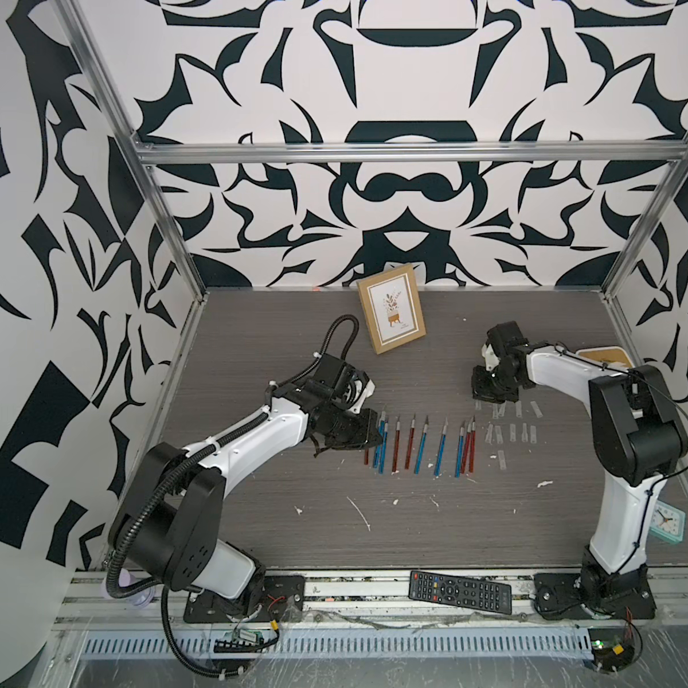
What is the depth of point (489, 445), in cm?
94.1
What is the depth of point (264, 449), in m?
0.55
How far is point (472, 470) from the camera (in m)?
0.91
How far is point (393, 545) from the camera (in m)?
0.82
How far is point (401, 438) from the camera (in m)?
0.96
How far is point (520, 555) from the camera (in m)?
0.81
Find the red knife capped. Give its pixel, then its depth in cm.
(407, 457), 91.9 cm
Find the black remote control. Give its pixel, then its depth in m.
(429, 586), 0.761 m
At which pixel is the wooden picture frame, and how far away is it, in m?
(390, 303), 1.062 m
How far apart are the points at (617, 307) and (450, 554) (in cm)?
87.1
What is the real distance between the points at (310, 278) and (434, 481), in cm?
66.0
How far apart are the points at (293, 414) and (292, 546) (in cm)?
36.4
